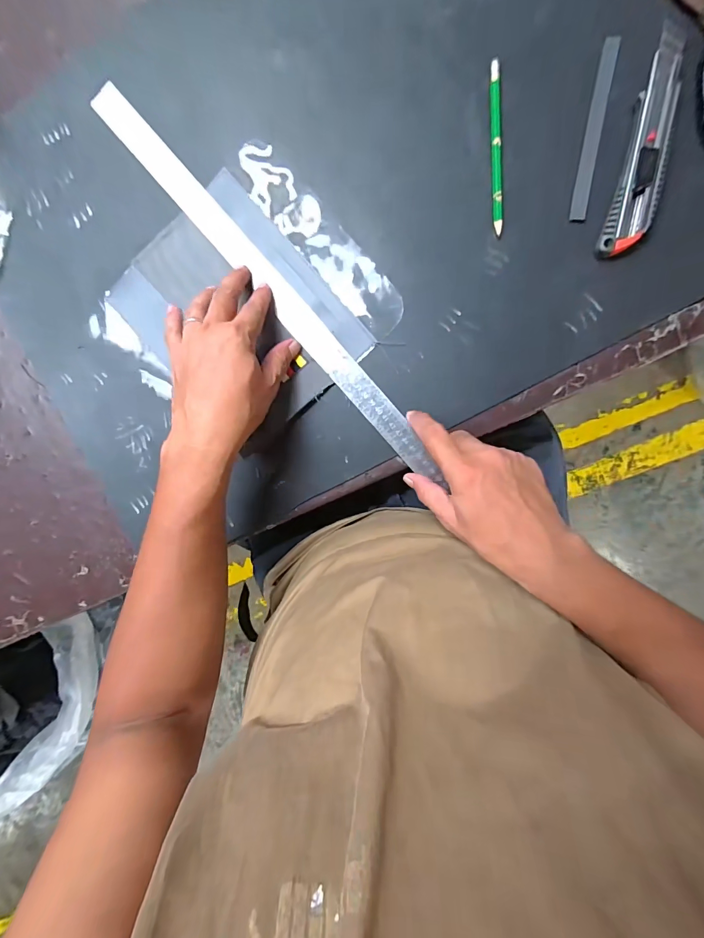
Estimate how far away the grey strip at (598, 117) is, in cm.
32.2
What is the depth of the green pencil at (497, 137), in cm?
32.9
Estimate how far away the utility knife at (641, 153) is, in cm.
31.3
